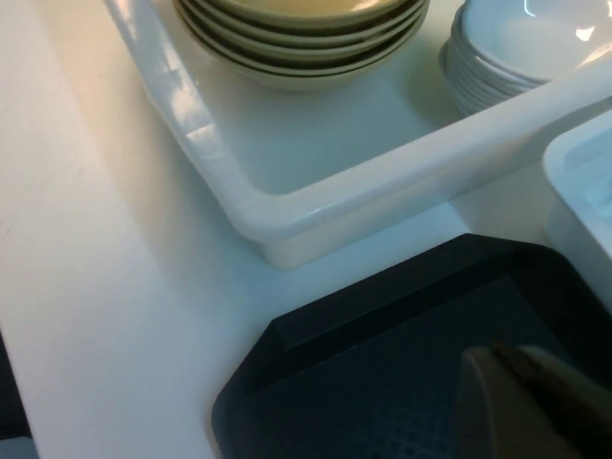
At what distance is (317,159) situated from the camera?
523mm

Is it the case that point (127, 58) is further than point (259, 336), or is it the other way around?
point (127, 58)

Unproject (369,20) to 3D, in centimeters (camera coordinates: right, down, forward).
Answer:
(4.6, -15.2, 42.4)

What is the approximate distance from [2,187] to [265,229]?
0.30m

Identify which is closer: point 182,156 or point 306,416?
point 306,416

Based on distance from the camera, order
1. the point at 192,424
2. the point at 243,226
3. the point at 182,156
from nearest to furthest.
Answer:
the point at 243,226, the point at 192,424, the point at 182,156

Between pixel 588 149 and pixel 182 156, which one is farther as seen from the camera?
pixel 182 156

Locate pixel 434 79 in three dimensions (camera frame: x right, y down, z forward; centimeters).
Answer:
(12.4, -14.5, 56.8)

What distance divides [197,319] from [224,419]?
0.272 ft

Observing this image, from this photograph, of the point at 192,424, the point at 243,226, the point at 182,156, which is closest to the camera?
the point at 243,226

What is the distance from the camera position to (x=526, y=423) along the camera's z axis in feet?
0.28

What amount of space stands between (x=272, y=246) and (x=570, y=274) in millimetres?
234

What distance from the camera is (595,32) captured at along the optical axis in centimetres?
46.9

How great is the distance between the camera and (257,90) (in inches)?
22.16

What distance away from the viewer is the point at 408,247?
0.48m

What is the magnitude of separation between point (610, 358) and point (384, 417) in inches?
6.96

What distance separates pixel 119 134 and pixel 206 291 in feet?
0.60

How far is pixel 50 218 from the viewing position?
49.4 cm

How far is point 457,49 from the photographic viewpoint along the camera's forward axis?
18.88 inches

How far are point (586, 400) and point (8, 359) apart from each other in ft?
1.49

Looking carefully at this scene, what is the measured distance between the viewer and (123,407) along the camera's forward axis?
418 mm

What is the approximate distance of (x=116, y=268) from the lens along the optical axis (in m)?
0.47

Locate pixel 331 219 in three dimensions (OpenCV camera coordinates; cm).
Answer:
(1.6, -0.6, 34.9)
